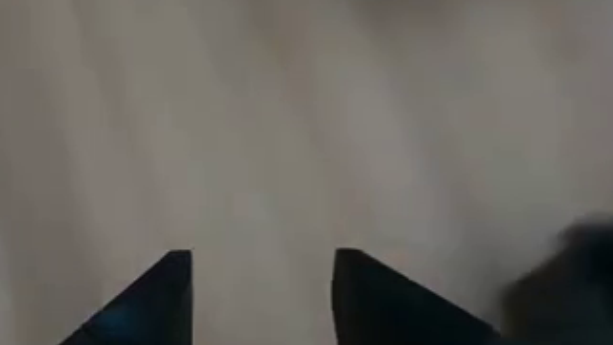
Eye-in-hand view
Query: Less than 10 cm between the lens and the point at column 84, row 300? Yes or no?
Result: no
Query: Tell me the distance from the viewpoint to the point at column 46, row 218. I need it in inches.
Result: 7.3 in
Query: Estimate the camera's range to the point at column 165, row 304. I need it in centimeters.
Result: 8.0 cm
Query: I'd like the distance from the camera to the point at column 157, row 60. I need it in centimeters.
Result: 20.6 cm
